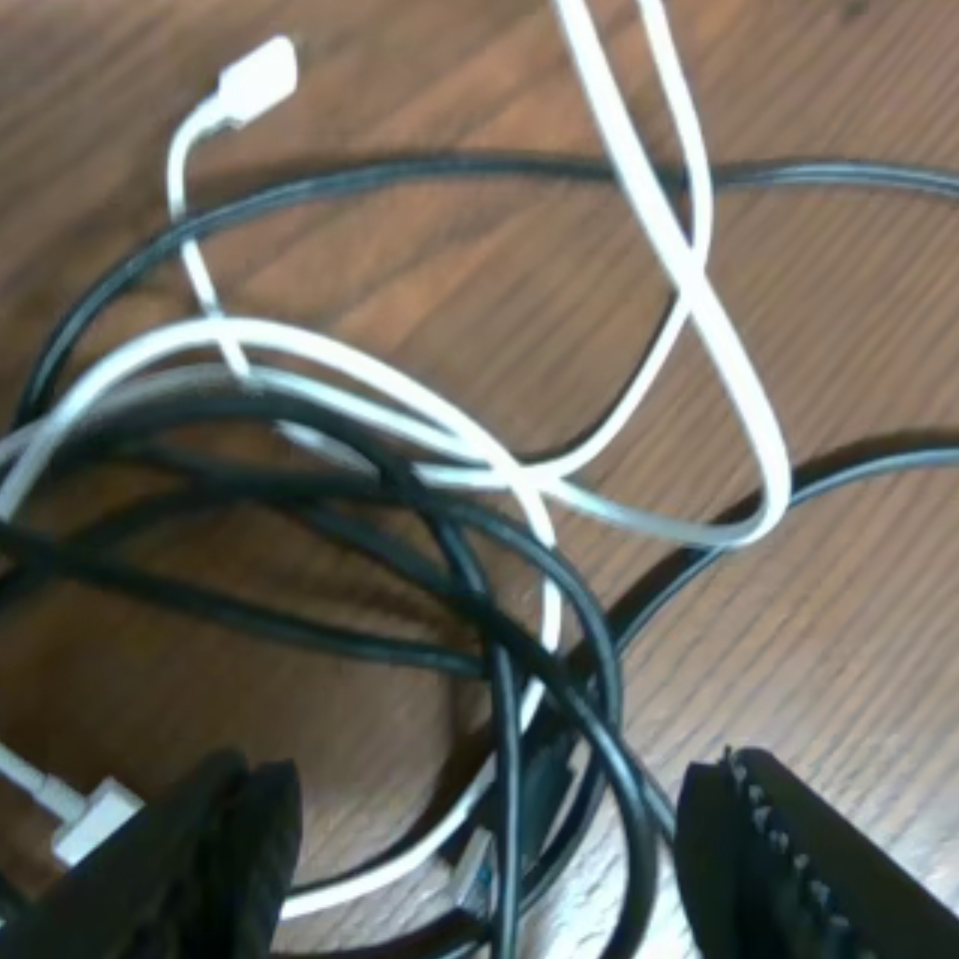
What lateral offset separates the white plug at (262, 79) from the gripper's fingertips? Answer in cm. 4.6 cm to the left
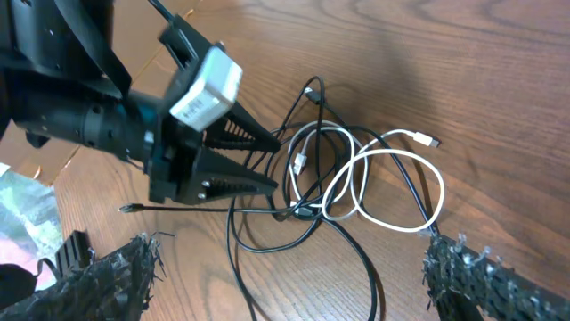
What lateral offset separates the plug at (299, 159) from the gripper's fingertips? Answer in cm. 2.0 cm to the right
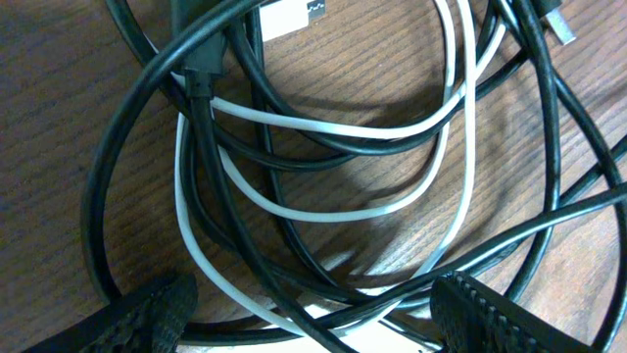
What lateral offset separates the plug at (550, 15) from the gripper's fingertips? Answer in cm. 9.2 cm to the right
